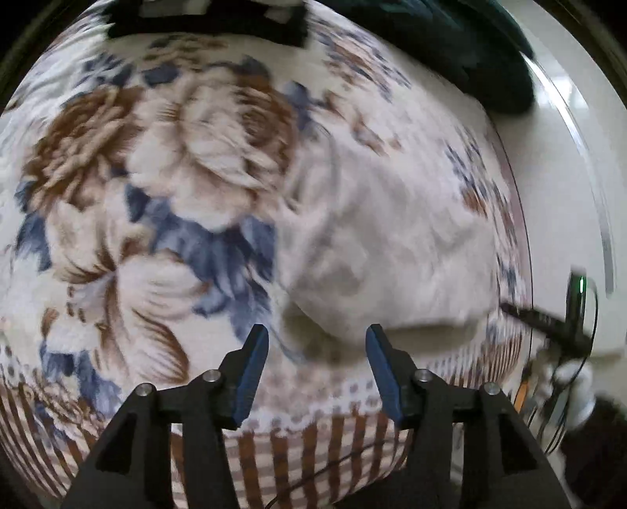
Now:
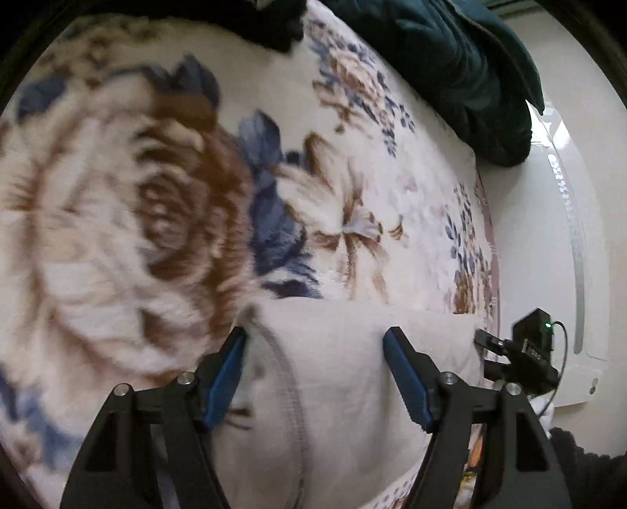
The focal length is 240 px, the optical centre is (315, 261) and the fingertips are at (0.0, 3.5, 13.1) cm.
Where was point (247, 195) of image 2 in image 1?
[294, 119]
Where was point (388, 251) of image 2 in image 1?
[387, 152]
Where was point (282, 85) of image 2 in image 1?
[304, 66]
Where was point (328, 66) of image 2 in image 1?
[333, 50]
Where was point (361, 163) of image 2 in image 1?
[364, 105]
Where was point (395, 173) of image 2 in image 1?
[391, 110]
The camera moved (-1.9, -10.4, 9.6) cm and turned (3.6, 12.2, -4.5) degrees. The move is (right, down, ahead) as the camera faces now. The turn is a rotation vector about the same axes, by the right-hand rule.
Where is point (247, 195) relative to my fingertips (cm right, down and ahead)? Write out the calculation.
In image 1: (294, 119)
Lens distortion: too large to triangulate
Estimated depth ≈ 12.3 cm
Right of the camera ≈ -3.7 cm
Down from the camera ≈ -3.6 cm
Offset = (right, down, depth) − fingertips = (-3.7, -3.6, 12.3) − (0.0, 3.5, 13.1) = (-3.7, -7.1, -0.8) cm
Would closing now pinch that exact spot? no
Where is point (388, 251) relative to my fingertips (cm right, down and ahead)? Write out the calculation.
In image 1: (387, 152)
Lens distortion: too large to triangulate
Estimated depth ≈ 18.7 cm
Right of the camera ≈ 5.9 cm
Down from the camera ≈ -0.8 cm
Offset = (right, down, depth) − fingertips = (5.9, -0.8, 18.7) − (0.0, 3.5, 13.1) = (5.9, -4.3, 5.6) cm
Would closing now pinch that exact spot? no
